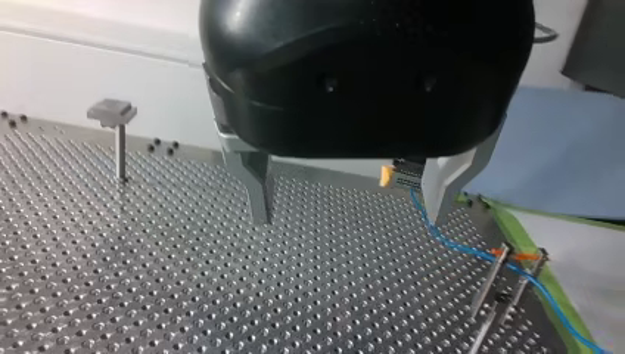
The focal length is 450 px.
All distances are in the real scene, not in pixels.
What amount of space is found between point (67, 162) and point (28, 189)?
3.24 inches

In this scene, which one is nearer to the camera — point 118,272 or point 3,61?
point 118,272

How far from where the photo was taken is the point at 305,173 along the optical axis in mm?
740

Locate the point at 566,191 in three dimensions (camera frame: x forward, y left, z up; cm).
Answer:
(85.7, -47.5, 0.0)

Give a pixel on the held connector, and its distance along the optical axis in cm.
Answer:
[401, 176], 49.9 cm

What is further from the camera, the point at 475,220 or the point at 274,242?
the point at 475,220

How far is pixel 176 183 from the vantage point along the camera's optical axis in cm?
62.8

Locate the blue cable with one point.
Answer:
[462,248]

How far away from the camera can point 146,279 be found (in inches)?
17.58

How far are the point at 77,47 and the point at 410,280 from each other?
1036 mm

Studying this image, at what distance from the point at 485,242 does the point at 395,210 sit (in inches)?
5.36

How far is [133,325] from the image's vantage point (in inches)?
15.49

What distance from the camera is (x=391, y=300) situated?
0.491 metres

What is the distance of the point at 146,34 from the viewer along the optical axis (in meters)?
1.094

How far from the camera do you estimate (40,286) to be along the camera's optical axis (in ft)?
1.352

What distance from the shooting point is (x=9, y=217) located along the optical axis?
19.35 inches

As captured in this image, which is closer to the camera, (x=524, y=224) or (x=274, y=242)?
(x=274, y=242)

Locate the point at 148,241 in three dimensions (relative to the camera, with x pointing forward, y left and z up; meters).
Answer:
(0.501, 0.189, -0.056)

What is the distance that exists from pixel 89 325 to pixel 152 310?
0.172ft
